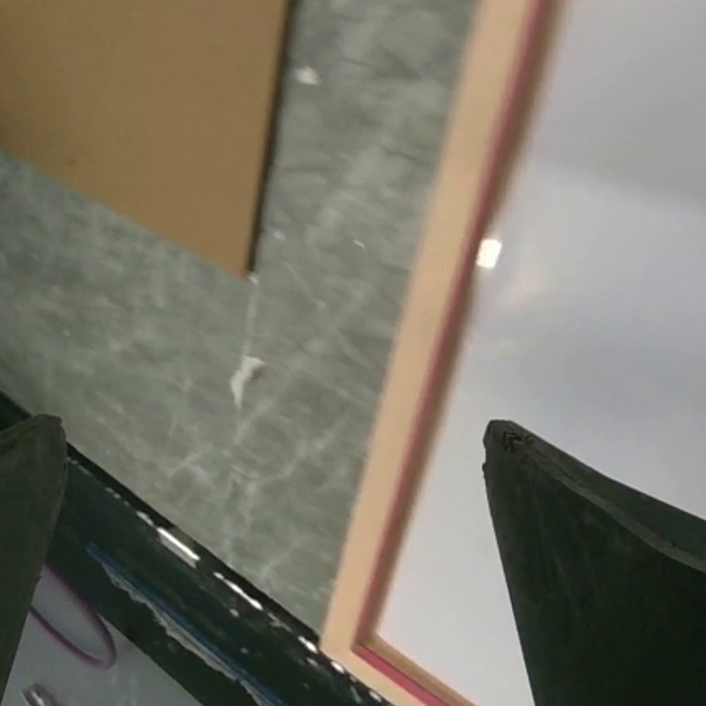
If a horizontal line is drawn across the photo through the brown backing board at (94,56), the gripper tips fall below it.
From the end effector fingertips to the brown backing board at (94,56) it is 8.8in.
